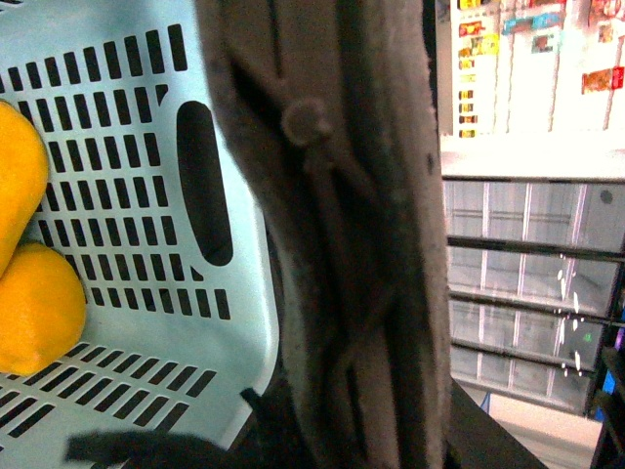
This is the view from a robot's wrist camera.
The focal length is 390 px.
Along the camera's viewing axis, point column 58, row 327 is 28 cm out.
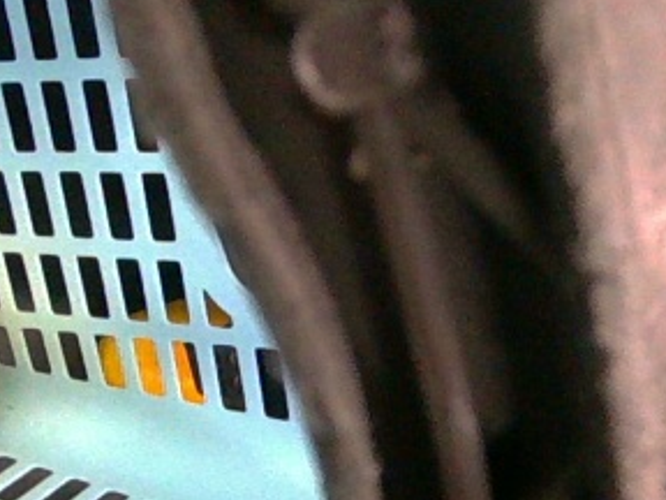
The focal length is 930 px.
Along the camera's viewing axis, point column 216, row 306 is 28 cm out.
